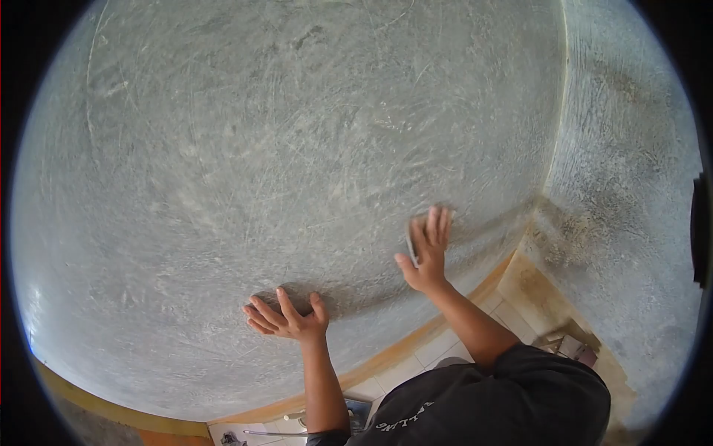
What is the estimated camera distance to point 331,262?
0.35 metres

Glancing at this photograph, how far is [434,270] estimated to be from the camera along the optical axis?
422 mm

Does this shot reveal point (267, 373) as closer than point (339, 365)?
Yes

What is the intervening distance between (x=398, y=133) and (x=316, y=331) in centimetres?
35.0

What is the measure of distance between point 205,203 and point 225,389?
675mm

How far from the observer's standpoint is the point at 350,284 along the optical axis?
0.42 m

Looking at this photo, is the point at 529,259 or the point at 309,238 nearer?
the point at 309,238

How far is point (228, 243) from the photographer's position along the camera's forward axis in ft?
0.78

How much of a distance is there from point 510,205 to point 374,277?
48.1 cm

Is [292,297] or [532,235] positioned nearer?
[292,297]

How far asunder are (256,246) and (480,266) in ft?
2.72

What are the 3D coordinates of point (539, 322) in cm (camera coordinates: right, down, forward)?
(113.1, 58.3, 102.5)

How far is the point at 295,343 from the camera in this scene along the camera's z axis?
1.556ft

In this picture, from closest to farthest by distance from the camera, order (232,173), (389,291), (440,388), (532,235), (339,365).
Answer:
(232,173) < (440,388) < (389,291) < (339,365) < (532,235)

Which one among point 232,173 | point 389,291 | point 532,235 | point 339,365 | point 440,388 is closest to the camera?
point 232,173

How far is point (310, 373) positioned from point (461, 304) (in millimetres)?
330

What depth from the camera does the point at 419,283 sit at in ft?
1.38

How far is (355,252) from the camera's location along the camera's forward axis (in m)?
0.37

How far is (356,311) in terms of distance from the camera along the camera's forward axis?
1.669ft

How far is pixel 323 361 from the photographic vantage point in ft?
1.29

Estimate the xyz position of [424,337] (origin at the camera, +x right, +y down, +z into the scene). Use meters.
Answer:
(0.386, 0.650, 1.238)

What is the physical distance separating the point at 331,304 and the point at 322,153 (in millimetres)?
300

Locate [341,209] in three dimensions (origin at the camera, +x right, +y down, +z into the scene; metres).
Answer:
(-0.024, -0.027, 0.296)
